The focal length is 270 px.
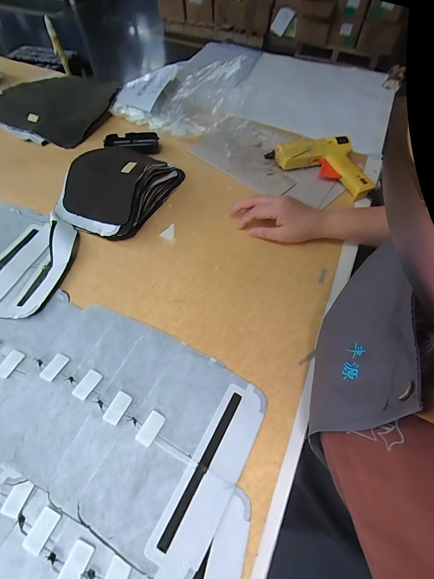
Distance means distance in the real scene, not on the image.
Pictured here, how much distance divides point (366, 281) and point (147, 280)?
0.979 feet

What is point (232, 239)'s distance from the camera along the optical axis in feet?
1.545

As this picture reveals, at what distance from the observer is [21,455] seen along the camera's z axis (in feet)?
0.944

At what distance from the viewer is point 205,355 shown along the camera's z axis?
35.7cm

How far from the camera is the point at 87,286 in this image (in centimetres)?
40.8

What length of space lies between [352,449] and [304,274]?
27.0 centimetres

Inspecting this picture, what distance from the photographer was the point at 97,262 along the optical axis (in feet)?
1.424

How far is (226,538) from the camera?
0.260 m

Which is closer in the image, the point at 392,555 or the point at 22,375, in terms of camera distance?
the point at 392,555

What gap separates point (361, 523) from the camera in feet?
0.623

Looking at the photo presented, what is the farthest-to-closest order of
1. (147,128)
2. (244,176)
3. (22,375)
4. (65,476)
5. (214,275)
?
(147,128) → (244,176) → (214,275) → (22,375) → (65,476)

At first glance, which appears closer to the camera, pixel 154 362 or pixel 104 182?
pixel 154 362

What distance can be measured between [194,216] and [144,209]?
3.47 inches

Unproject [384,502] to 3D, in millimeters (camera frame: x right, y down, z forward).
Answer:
(106, 135, 171)

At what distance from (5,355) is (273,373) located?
0.340 meters

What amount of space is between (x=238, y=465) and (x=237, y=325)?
166 millimetres

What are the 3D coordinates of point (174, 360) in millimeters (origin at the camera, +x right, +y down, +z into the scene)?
(-55, 91, 349)

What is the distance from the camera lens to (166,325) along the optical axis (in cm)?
37.8

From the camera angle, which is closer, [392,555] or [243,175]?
[392,555]

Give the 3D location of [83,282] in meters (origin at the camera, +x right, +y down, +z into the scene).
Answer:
(-0.203, -0.011, 0.412)

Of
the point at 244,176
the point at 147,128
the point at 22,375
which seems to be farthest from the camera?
the point at 147,128

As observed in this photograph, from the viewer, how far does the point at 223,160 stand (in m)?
0.586

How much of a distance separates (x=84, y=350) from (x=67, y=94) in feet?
2.298
